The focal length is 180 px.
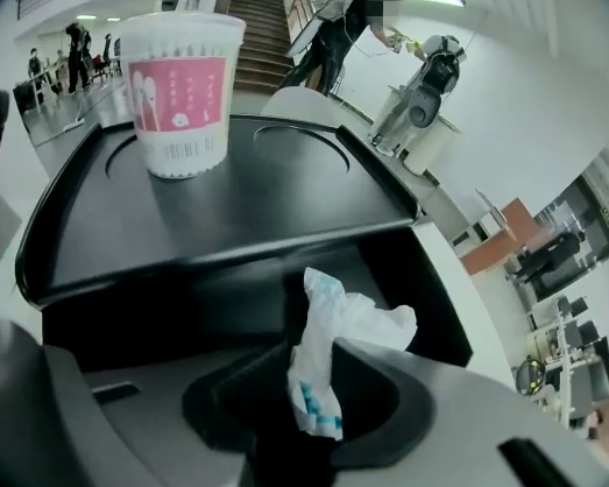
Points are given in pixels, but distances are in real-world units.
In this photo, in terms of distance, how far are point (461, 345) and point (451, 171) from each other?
2.727 m

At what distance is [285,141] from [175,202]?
0.334 feet

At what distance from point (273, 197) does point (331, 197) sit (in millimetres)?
38

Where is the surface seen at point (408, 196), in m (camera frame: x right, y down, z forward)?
(0.085, -0.040, 0.130)

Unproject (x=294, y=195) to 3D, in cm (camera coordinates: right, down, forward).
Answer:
(-0.6, -2.7, 9.6)

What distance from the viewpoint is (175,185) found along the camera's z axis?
0.254 feet

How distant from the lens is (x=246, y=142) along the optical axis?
0.387 feet

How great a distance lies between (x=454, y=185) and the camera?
1833mm

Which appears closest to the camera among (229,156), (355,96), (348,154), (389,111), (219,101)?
(219,101)

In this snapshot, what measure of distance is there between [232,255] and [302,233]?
0.038 m

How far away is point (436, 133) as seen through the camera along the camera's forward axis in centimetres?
155.8

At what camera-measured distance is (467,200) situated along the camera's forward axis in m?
1.722

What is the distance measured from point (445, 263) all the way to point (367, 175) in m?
0.231

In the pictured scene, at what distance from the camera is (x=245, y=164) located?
100 millimetres

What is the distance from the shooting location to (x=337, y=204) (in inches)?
4.18

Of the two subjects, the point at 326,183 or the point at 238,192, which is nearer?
the point at 238,192

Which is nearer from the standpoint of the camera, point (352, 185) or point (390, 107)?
point (352, 185)

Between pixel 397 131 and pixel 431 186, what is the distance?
0.877m

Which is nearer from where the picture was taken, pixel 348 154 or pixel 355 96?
pixel 348 154

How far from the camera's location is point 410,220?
12.6 centimetres

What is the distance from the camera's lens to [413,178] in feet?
6.185

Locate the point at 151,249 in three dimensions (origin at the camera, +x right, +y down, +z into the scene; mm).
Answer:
(-62, 2, 59)

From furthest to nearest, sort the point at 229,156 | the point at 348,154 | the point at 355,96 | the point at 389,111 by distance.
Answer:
the point at 355,96 → the point at 389,111 → the point at 348,154 → the point at 229,156
